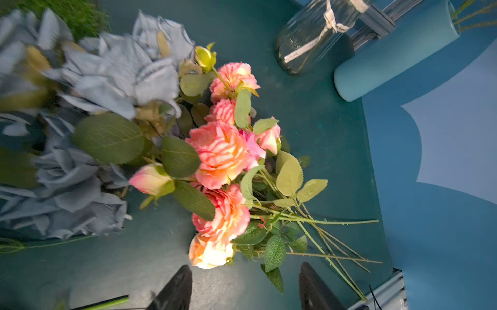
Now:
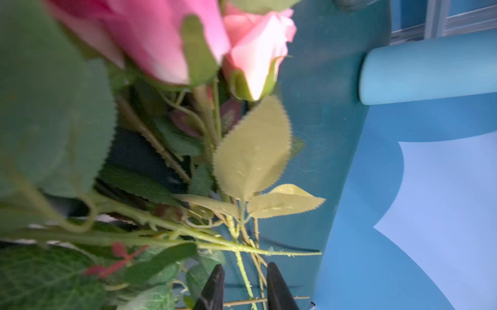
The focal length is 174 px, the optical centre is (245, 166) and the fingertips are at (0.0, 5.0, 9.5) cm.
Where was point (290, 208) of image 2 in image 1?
[316, 190]
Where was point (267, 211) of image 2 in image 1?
[307, 196]
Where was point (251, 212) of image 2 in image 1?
[300, 199]
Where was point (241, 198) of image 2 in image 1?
[293, 194]
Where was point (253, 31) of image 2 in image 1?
[266, 137]
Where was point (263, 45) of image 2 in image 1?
[271, 138]
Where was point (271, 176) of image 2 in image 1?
[300, 180]
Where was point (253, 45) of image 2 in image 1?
[268, 141]
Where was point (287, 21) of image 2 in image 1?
[276, 127]
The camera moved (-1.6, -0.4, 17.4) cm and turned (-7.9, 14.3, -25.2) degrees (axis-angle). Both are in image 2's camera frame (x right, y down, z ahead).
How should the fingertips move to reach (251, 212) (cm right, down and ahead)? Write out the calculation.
In image 1: (300, 199)
Lens distortion: small, but non-square pixels can throw off triangulation
Depth by eye ~ 13.3 cm
Right of the camera ~ 0.5 cm
Down from the camera ~ 3.3 cm
Offset = (right, down, depth) - fingertips = (0.5, 3.3, 13.3) - (0.0, 5.0, 9.5) = (0.5, -1.7, 3.8) cm
Would the fingertips close on that exact spot? no
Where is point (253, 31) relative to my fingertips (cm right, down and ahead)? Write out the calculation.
In image 1: (266, 137)
Lens distortion: small
Without the rotation = (266, 137) rotated by (7.9, -14.3, 25.2) degrees = (240, 115)
Shift in y = 115 - 31 = 84 px
Pixels from centre = 115 - 166 = -51 px
Depth = (focal length * move down - pixels from centre * move ahead) / shift = (174 * (-0.4) - (-51) * 17.4) / 84 = (-69.6 - (-887.4)) / 84 = 817.8 / 84 = 9.7 cm
Right of the camera ~ 0.5 cm
Down from the camera ~ -7.1 cm
Offset = (right, down, depth) - fingertips = (0.5, -7.1, 9.7) - (0.0, 5.0, 9.5) = (0.5, -12.1, 0.2) cm
Would the fingertips close on that exact spot? no
